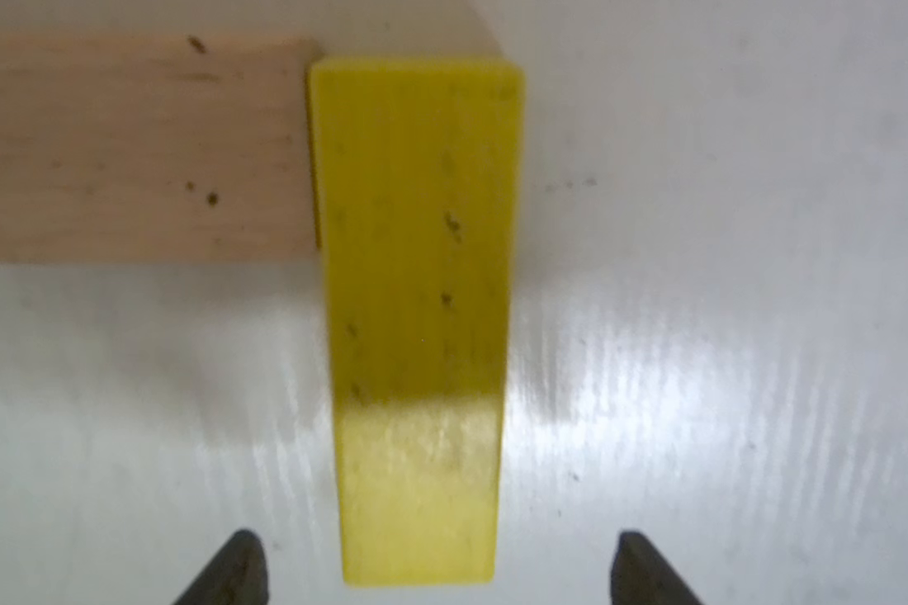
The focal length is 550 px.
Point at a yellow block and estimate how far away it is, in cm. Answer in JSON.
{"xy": [412, 121], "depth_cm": 7.4}
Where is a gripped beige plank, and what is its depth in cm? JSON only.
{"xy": [43, 145], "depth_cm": 7.6}
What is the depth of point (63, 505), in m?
0.11
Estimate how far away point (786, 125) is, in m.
0.09
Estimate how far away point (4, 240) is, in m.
0.08
